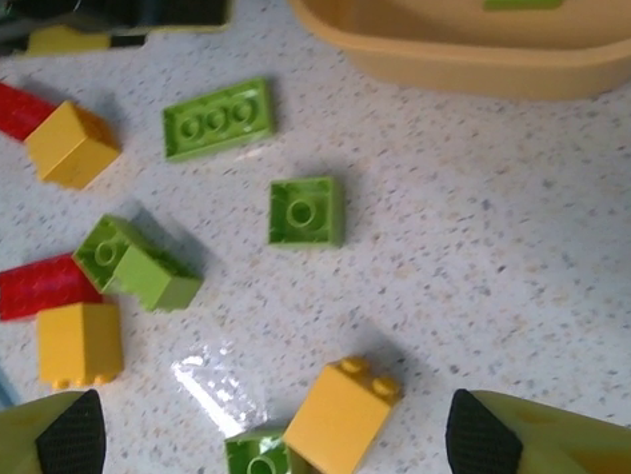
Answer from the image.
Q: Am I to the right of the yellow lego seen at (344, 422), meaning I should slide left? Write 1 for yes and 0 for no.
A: 0
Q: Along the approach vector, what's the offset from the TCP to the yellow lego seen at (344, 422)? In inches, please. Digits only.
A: 3
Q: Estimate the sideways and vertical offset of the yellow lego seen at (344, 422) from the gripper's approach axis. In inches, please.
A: right by 1 and down by 4
